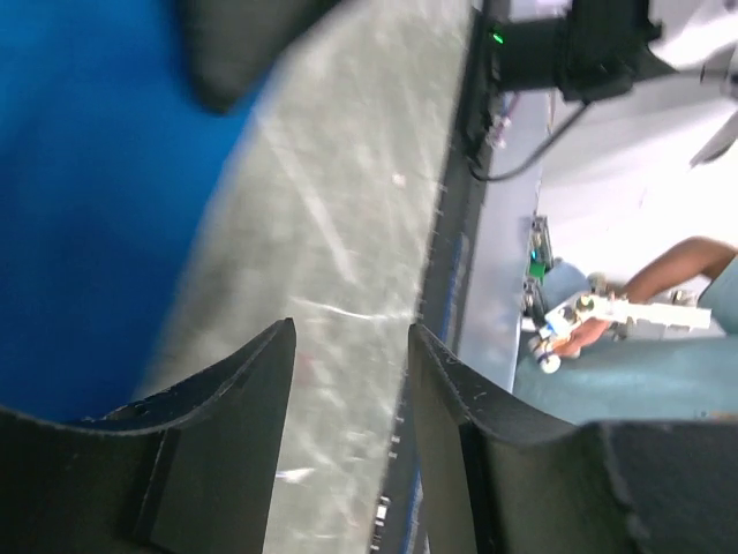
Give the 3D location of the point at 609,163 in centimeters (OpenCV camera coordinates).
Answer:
(67.0, -32.3, 124.0)

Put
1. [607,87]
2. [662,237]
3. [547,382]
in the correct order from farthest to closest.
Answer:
[662,237]
[547,382]
[607,87]

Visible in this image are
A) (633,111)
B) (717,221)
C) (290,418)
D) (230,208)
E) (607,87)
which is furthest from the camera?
(717,221)

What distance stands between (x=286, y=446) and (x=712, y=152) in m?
0.986

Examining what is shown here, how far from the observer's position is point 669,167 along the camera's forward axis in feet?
3.976

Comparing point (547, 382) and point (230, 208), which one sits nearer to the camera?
point (230, 208)

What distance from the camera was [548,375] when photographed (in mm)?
919

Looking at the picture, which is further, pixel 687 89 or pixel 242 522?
pixel 687 89

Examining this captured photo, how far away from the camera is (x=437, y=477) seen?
85 mm

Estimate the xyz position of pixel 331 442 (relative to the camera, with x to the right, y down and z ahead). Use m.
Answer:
(-0.019, 0.087, 0.240)

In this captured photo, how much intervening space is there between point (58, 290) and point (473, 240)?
38.4 centimetres

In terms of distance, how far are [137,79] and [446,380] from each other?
0.112 meters

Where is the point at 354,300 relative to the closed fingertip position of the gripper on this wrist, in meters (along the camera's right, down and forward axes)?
(-0.001, -0.006, 0.098)

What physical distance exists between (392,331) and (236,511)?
21.5 centimetres

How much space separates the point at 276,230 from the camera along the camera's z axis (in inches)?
7.14

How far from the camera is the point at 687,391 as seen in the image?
829mm

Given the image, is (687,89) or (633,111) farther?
(633,111)

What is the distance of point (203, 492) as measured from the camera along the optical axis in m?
0.070

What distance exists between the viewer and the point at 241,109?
15.4 cm

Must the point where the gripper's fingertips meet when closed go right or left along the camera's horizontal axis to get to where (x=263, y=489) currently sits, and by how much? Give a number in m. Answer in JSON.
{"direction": "left", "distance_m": 0.019}

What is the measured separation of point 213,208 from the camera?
15.1 cm

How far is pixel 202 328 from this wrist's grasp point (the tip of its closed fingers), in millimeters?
50

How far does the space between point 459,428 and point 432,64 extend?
30.7 centimetres

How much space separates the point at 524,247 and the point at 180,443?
784mm

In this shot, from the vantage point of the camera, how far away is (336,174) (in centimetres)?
21.8

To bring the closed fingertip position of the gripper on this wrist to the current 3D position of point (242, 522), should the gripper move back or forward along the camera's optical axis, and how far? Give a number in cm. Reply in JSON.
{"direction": "back", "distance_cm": 5.8}

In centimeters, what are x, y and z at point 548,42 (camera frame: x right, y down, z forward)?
(15.3, -20.1, 37.7)
